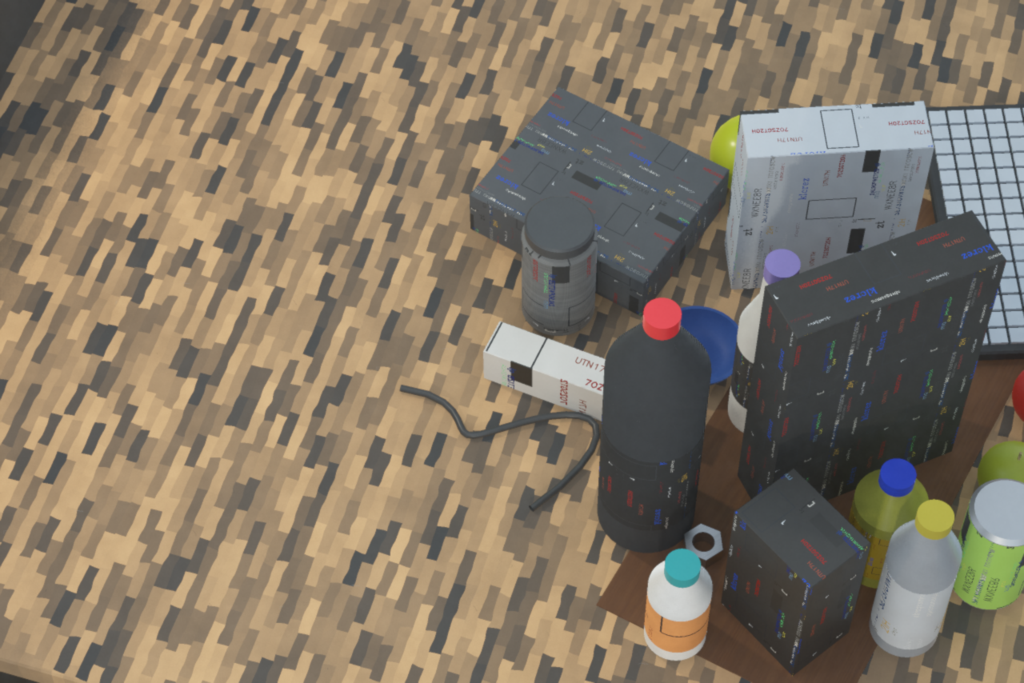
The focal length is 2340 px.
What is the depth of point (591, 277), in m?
2.167
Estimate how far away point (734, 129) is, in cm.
227.3
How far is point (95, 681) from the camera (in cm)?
202.2
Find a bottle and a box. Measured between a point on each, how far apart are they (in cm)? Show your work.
Bottle: at (652, 431), depth ≈ 191.9 cm
Box: at (794, 571), depth ≈ 189.6 cm
Difference across the image ≈ 16.0 cm
Depth difference = 191.9 − 189.6 = 2.3 cm
Distance = √(difference across the image² + depth difference²) = √(16.0² + 2.3²) = 16.2 cm
